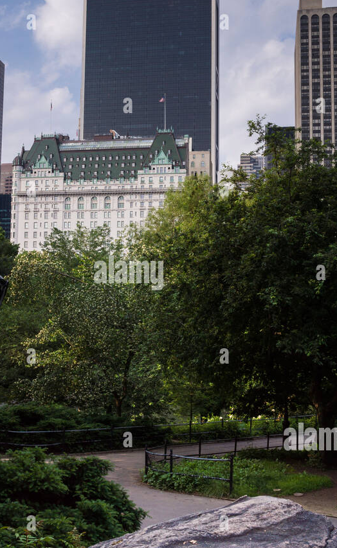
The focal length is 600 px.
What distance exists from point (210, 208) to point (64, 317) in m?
7.59

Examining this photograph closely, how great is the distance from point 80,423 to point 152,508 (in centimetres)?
833

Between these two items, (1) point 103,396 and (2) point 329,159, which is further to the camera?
(1) point 103,396

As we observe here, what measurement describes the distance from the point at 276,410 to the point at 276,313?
6.70 meters

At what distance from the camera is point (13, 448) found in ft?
54.2

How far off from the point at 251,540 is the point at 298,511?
801mm

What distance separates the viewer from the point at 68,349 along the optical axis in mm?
22668

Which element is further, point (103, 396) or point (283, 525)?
point (103, 396)

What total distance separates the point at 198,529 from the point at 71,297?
18.6m

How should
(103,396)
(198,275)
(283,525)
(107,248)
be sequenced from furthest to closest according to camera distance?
(107,248)
(103,396)
(198,275)
(283,525)

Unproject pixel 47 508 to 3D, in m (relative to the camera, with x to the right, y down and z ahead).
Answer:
(-1.36, 2.64, 6.60)

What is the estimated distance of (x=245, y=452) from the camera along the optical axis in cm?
1772

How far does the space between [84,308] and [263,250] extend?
936cm

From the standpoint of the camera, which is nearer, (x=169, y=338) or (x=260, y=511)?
(x=260, y=511)

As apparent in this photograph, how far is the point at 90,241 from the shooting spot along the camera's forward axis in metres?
44.0

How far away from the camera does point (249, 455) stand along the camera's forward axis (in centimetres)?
1735

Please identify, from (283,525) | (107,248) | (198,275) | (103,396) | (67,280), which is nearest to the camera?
(283,525)

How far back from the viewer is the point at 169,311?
18211 mm

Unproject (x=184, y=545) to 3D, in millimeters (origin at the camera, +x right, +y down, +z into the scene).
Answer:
(134, 2211, 4824)

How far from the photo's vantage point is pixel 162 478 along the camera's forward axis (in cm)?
1364

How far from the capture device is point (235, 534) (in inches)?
200

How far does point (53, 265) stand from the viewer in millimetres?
29944

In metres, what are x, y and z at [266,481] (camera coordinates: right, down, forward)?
(2.19, 4.65, 13.46)
